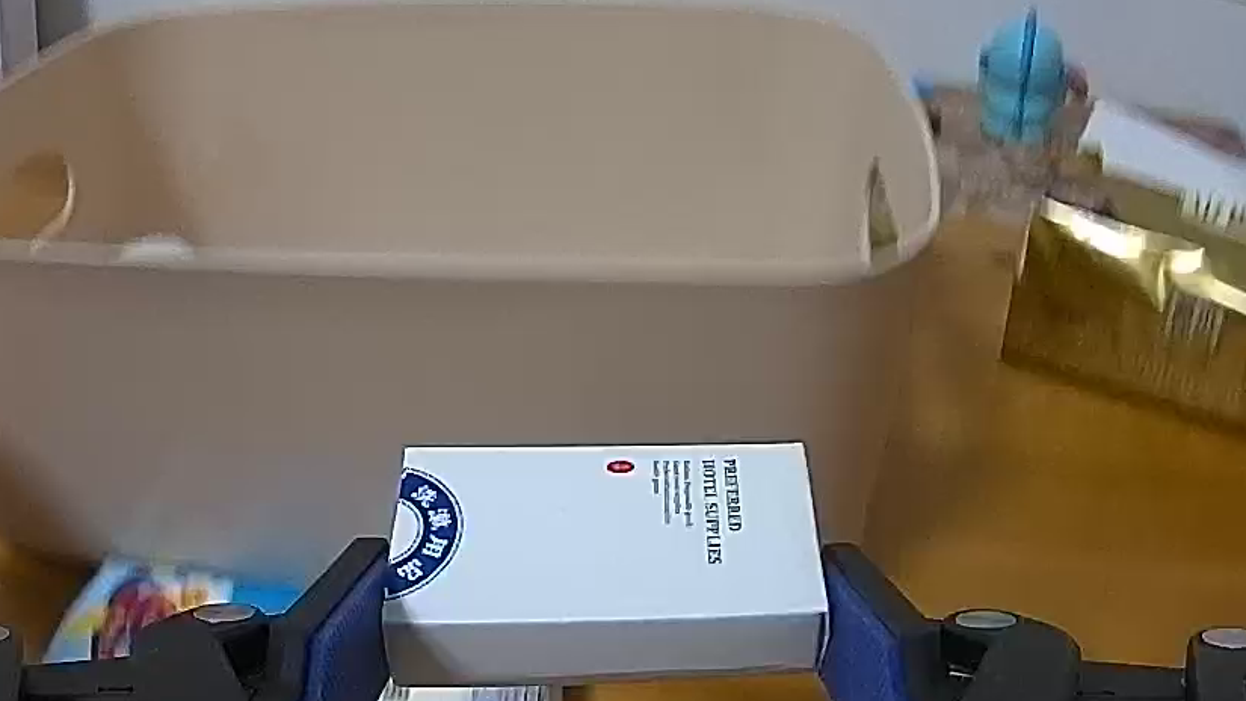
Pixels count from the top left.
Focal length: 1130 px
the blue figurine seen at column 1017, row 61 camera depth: 0.57 m
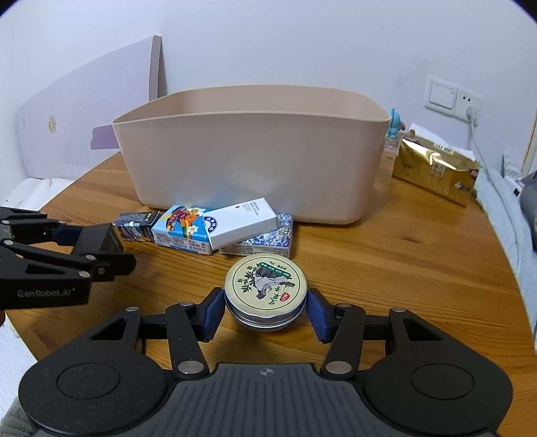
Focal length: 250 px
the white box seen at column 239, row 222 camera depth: 0.21 m
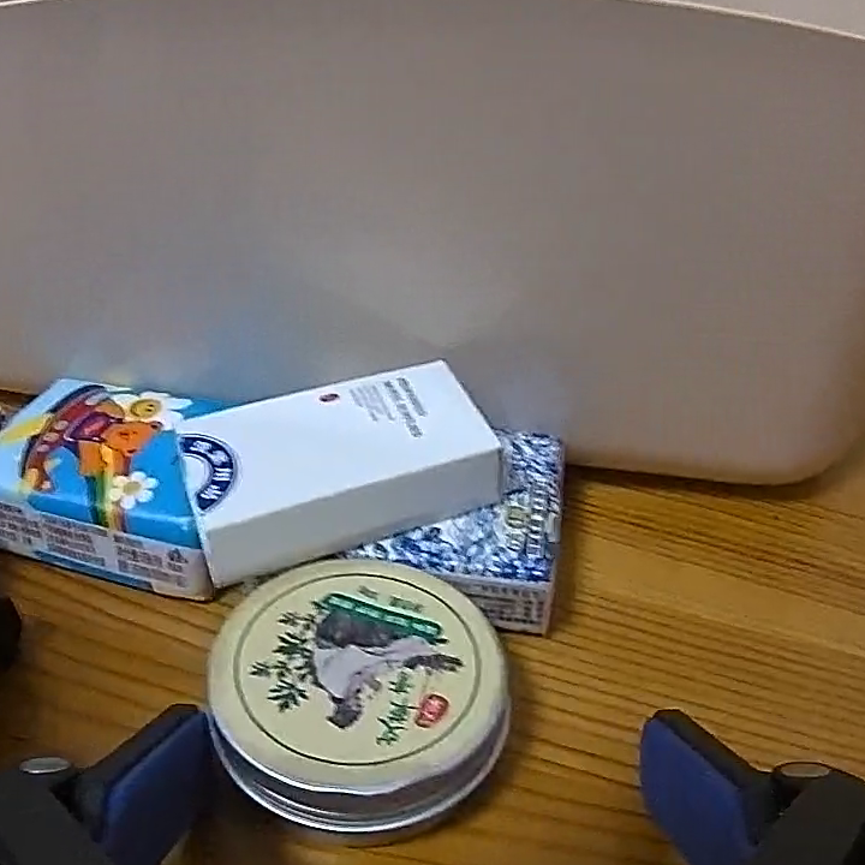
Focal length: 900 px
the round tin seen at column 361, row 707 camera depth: 0.15 m
